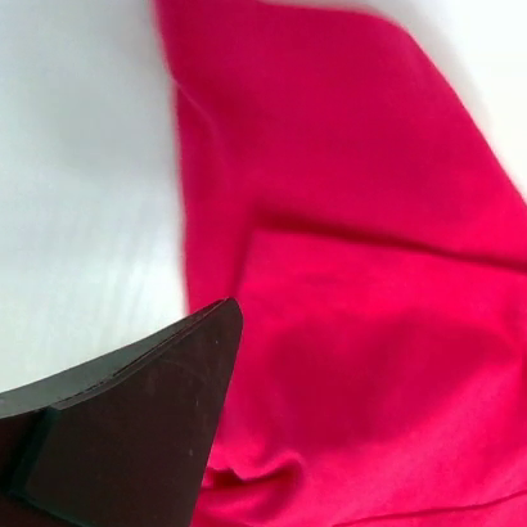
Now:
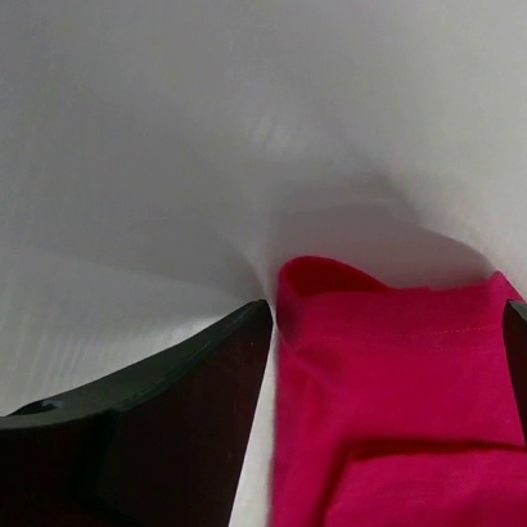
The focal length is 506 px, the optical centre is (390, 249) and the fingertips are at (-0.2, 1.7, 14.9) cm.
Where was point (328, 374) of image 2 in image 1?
[220, 120]
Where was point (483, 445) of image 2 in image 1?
[417, 245]
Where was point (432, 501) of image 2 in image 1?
[355, 307]
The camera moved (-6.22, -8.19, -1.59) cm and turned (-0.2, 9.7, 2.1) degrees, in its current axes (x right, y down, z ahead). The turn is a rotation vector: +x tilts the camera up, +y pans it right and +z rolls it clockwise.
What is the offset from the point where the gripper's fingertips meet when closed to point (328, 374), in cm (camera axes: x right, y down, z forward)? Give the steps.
In image 1: (220, 120)
Lens distortion: small
Without the rotation = (220, 120) rotated by (0.2, -9.7, -2.1) degrees = (112, 117)
Shift in y = 117 - 374 = -257 px
Pixels from centre = 117 - 249 = -132 px
Depth = (focal length * move down - pixels from centre * move ahead) / shift = (506 * (-8.19) - (-132) * (-1.59)) / (-257) = (-4144.14 - 209.88) / (-257) = -4354.02 / (-257) = 16.9 cm
Right of the camera = (x - centre x) * depth / focal length = (328 - 390) * 16.9 / 506 = -2.1 cm
Down from the camera = (y - centre y) * depth / focal length = (374 - 249) * 16.9 / 506 = 4.2 cm
Offset = (right, down, depth) - fingertips = (-2.1, 4.2, 16.9) - (-0.2, 1.7, 14.9) = (-1.9, 2.5, 2.0) cm
Is that point where the fingertips would close? no
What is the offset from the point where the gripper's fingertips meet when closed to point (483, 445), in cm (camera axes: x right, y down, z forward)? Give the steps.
In image 1: (417, 245)
Lens distortion: small
Without the rotation = (417, 245) rotated by (0.2, -9.7, -2.1) degrees = (331, 244)
Shift in y = 244 - 445 = -201 px
Pixels from centre = 244 - 249 = -5 px
Depth = (focal length * move down - pixels from centre * move ahead) / shift = (506 * (-8.19) - (-5) * (-1.59)) / (-201) = (-4144.14 - 7.95) / (-201) = -4152.09 / (-201) = 20.7 cm
Right of the camera = (x - centre x) * depth / focal length = (483 - 390) * 20.7 / 506 = 3.8 cm
Down from the camera = (y - centre y) * depth / focal length = (445 - 249) * 20.7 / 506 = 8.0 cm
Offset = (right, down, depth) - fingertips = (3.8, 8.0, 20.7) - (-0.2, 1.7, 14.9) = (4.0, 6.3, 5.8) cm
Is that point where the fingertips would close? no
